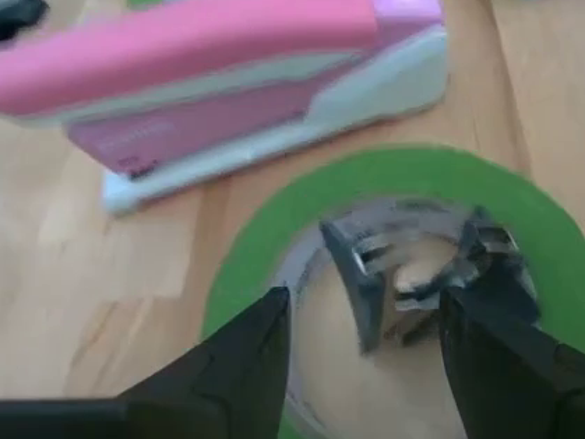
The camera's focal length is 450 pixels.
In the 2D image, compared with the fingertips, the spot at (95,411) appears lower.
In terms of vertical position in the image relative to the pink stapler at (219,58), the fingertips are further down.
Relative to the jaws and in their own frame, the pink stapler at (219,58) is 0.05m left, 0.06m up and 0.07m forward.
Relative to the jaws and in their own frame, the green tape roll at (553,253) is 0.05m right, 0.01m up and 0.02m forward.
